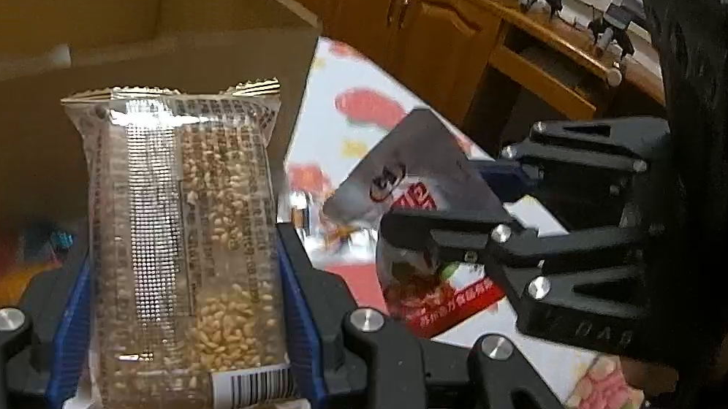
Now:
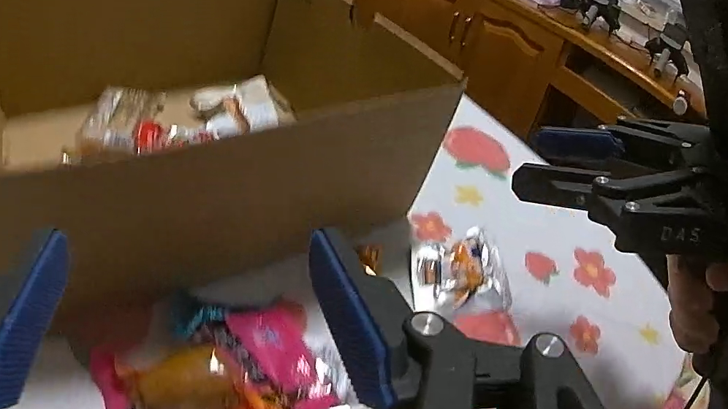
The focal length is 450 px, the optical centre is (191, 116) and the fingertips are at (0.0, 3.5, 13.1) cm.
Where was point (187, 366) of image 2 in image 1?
[24, 281]
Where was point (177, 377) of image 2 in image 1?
[12, 289]
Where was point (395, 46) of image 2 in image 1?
[262, 1]
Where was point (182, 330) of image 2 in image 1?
[34, 254]
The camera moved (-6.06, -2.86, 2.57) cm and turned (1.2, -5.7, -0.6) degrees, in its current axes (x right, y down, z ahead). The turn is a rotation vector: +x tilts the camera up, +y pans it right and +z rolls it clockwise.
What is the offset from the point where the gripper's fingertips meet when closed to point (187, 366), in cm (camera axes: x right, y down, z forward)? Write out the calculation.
In image 1: (24, 281)
Lens distortion: too large to triangulate
Depth ~ 18.0 cm
Right of the camera ~ -0.2 cm
Down from the camera ~ 11.2 cm
Offset = (right, down, depth) - fingertips = (-0.2, 11.2, 18.0) - (0.0, 3.5, 13.1) = (-0.2, 7.7, 4.9) cm
If I closed now, would that point be between the fingertips? no
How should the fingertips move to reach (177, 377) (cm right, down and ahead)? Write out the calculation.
In image 1: (12, 289)
Lens distortion: too large to triangulate
Depth ~ 17.5 cm
Right of the camera ~ -0.6 cm
Down from the camera ~ 11.6 cm
Offset = (right, down, depth) - fingertips = (-0.6, 11.6, 17.5) - (0.0, 3.5, 13.1) = (-0.6, 8.1, 4.4) cm
If I closed now, would that point be between the fingertips? no
